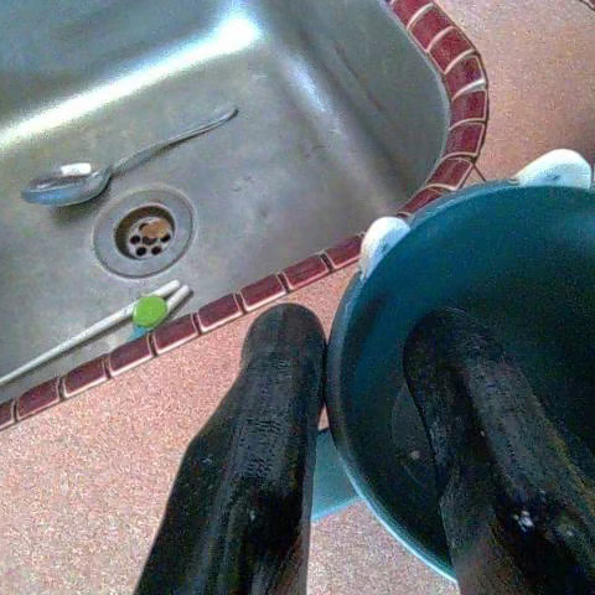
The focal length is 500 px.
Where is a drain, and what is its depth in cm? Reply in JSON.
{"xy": [141, 236], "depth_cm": 41.2}
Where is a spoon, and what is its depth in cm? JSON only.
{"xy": [72, 182], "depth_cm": 41.8}
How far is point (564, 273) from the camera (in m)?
0.123
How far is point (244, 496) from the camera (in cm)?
5.7
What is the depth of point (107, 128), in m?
0.442
